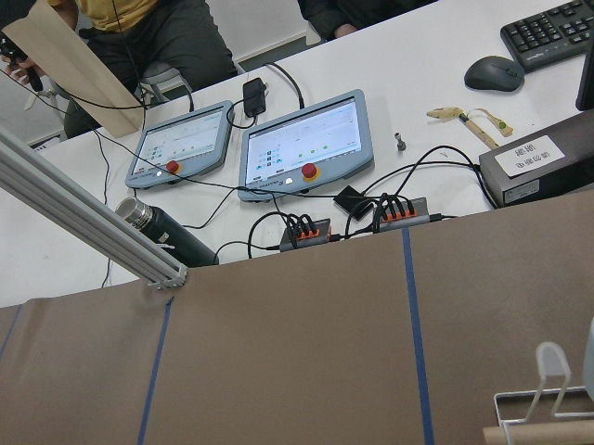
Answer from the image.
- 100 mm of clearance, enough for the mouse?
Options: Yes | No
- Yes
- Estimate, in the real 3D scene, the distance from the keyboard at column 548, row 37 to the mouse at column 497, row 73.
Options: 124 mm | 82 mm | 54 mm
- 124 mm
